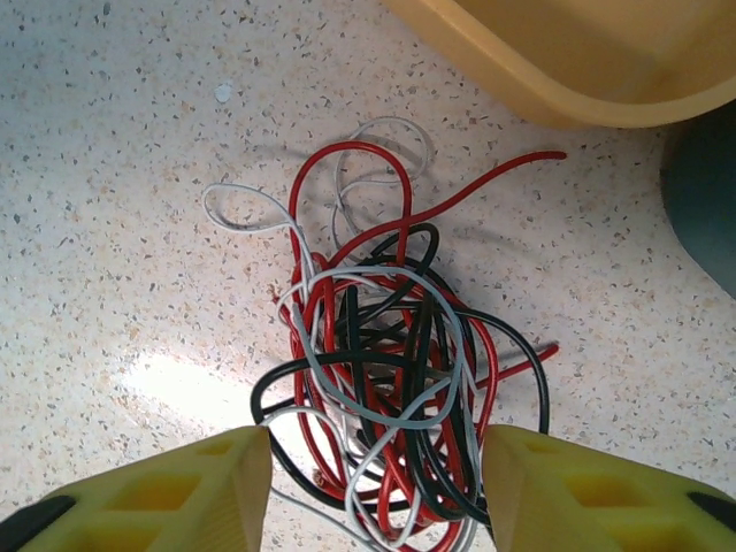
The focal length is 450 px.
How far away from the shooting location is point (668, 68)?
6.75 inches

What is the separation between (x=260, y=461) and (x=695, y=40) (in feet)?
0.684

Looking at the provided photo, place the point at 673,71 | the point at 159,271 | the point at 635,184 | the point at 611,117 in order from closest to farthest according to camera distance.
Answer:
1. the point at 611,117
2. the point at 673,71
3. the point at 635,184
4. the point at 159,271

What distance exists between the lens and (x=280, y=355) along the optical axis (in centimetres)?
20.9

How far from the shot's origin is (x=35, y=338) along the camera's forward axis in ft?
0.713

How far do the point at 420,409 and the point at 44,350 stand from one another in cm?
18.8

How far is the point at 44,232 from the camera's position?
0.211 meters

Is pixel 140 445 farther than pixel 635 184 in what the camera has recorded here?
Yes

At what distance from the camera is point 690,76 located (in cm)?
14.7

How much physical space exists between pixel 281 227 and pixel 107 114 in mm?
95

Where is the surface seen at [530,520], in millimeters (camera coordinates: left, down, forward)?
(-24, 36, 67)

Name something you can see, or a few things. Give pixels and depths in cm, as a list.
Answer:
- orange plastic tub (575, 58): 18.2 cm

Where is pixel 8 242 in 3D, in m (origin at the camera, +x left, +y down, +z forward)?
(0.173, -0.018, 0.213)

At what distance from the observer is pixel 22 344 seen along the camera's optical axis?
8.59 inches

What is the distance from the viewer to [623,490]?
0.068 m

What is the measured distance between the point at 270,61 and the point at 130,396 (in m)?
0.169

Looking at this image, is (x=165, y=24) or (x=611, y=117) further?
(x=165, y=24)

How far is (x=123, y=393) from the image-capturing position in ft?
0.711
